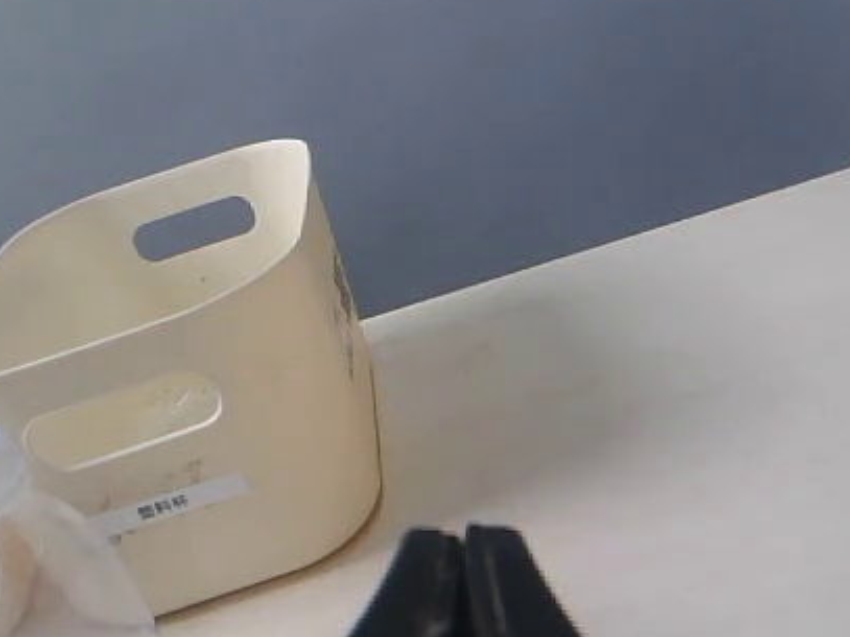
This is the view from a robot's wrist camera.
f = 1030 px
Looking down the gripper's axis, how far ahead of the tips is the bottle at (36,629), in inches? approx. 6.9 inches
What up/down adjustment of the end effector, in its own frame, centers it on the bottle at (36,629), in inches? down 5.3 inches
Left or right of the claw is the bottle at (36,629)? left
